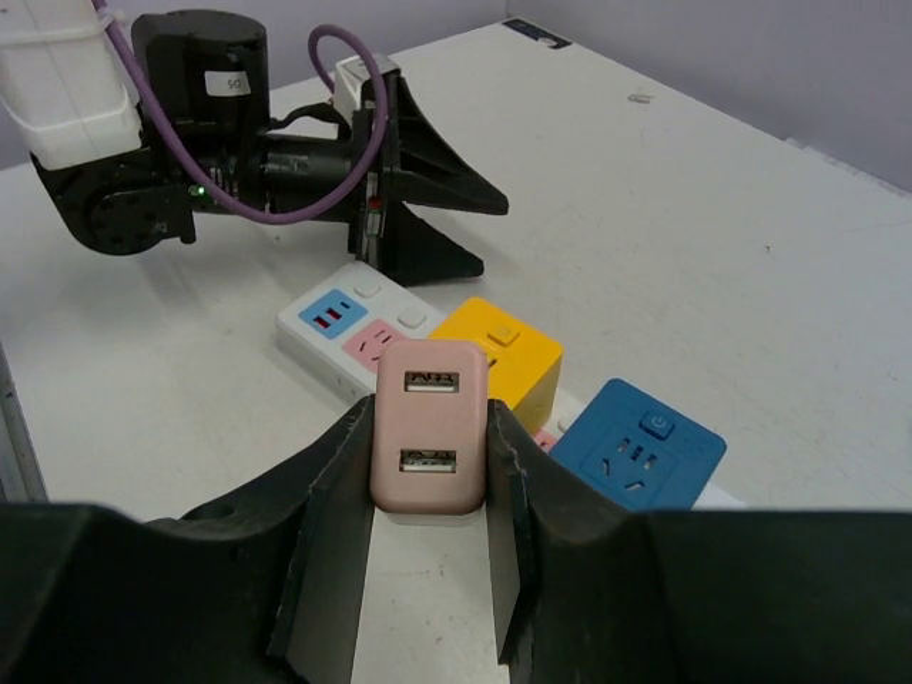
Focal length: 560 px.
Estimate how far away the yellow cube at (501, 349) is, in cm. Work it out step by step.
True span ≈ 6.8 cm
Endpoints: (456, 309), (553, 395)
Span in the image = √((553 − 456)² + (395 − 309)²) = 130 px
Distance = focal length × true span ÷ span in the image = 560 × 6.8 ÷ 130 = 29.3 cm
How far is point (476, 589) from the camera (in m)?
0.29
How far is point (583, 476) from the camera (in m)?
0.24
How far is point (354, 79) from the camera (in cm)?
39.7
